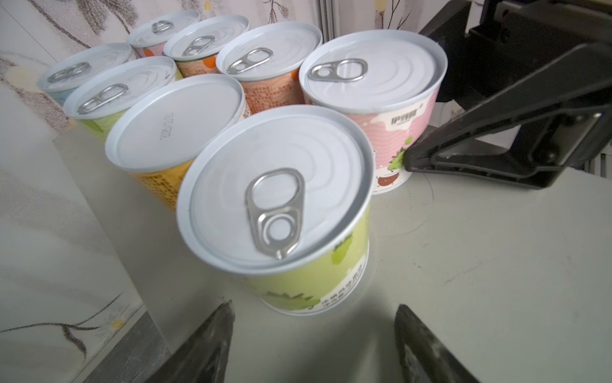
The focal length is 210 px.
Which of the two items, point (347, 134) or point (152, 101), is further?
point (152, 101)

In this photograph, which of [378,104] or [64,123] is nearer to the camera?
[378,104]

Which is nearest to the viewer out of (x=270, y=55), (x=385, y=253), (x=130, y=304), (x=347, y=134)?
(x=347, y=134)

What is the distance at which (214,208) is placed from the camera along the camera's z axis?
77mm

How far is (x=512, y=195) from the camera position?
0.407 ft

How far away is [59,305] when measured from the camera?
0.383 meters

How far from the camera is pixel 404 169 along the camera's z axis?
0.126 meters

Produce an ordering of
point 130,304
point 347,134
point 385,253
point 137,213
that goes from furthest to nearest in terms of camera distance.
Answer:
point 130,304 → point 137,213 → point 385,253 → point 347,134

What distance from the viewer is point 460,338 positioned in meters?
0.092

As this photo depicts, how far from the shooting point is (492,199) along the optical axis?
0.125 meters

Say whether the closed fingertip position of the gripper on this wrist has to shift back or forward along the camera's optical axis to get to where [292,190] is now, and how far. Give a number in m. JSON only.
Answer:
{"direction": "back", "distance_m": 0.017}

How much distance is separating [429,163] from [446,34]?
0.091m

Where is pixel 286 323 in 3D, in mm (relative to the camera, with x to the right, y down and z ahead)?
(-13, 62, 105)

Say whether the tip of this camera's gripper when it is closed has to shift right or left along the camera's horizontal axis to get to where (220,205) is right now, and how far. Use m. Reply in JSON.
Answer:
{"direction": "left", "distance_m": 0.033}

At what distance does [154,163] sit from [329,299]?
99mm

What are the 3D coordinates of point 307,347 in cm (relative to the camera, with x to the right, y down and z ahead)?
(-0.3, 6.8, 9.9)

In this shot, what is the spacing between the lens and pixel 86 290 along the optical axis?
1.343 feet

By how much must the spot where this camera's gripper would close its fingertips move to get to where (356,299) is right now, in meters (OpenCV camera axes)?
(0.023, 0.001, 0.013)

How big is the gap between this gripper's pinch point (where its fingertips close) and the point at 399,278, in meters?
0.048

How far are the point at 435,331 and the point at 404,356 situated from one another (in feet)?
0.074

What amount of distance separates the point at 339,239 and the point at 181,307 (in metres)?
0.109

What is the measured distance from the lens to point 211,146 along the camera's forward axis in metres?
0.096

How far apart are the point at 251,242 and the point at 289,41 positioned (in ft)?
0.469

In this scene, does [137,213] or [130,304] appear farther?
[130,304]

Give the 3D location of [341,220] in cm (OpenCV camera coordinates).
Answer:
(0.9, 0.9, 6.6)

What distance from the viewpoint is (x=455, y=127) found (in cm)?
10.7

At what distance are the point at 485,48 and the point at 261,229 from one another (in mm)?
177
